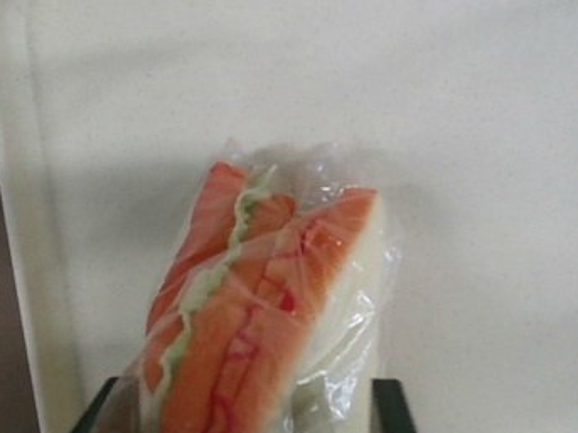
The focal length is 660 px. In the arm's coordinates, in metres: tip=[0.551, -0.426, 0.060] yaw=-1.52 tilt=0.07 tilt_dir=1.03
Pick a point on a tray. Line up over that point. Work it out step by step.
Tray: at (577, 54)
Going straight down, the gripper lands at: (257, 406)
Offset right in the picture ≈ 0.094 m
Offset up in the picture ≈ 0.089 m
Picture right, in the arm's axes = (cos(yaw), sin(yaw)) = (cos(-1.52), sin(-1.52)) = (0.051, -0.999)
Picture up, in the arm's axes = (-sin(yaw), cos(yaw)) = (0.999, 0.051)
Move = offset right * picture right + offset up * picture up = 0.094 * (0.051, -0.999) + 0.089 * (0.999, 0.051) = (0.094, -0.089) m
Target = tip + move = (0.551, -0.426) + (0.094, -0.089) = (0.645, -0.515) m
Distance to move = sqrt(0.094^2 + (-0.089)^2) = 0.129 m
Lined up already (within 0.02 m)? 0.129 >= 0.02, so no
